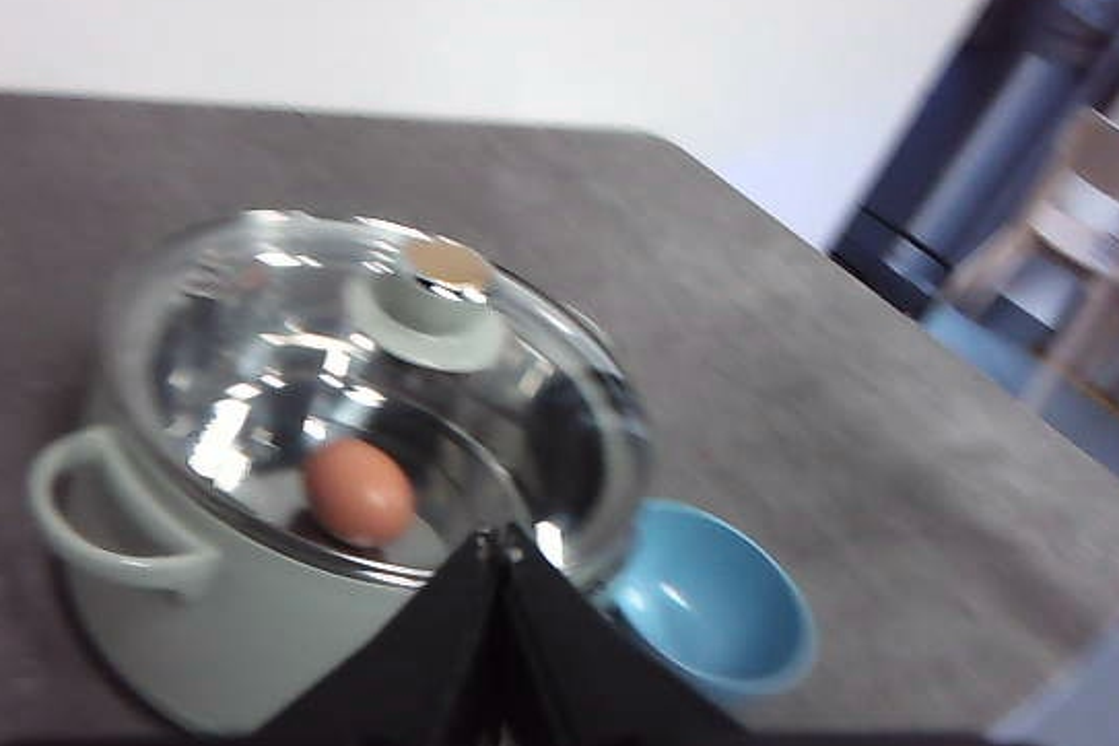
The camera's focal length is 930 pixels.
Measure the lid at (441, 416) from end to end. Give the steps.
True size ≈ 23.5 cm
Opposite edges: (106, 330), (646, 470)
Size in the image = √((646 − 106)² + (470 − 330)²) = 558 px
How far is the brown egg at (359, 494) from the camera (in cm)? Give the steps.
True size ≈ 5.3 cm
Opposite edges: (317, 452), (400, 535)
Size in the image = √((400 − 317)² + (535 − 452)²) = 117 px
Distance from the camera = focal length × true size ÷ size in the image = 930 × 5.3 ÷ 117 = 42.1 cm
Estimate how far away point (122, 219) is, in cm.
66.4
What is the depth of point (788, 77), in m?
1.363
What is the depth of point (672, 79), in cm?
122.4
